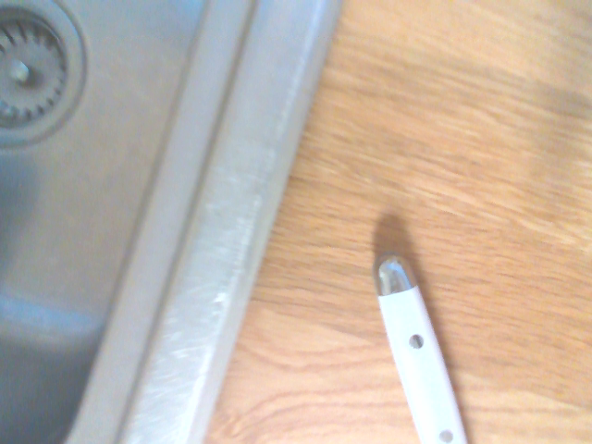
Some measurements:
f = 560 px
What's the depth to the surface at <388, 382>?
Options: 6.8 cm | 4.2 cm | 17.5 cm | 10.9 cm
17.5 cm
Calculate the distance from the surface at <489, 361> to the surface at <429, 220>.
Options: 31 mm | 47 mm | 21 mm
47 mm
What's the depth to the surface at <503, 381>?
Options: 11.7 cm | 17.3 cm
17.3 cm
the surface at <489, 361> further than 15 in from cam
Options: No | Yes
No
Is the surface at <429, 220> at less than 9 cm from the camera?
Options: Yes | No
No
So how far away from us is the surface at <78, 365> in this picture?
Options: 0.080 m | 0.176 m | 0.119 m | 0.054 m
0.176 m
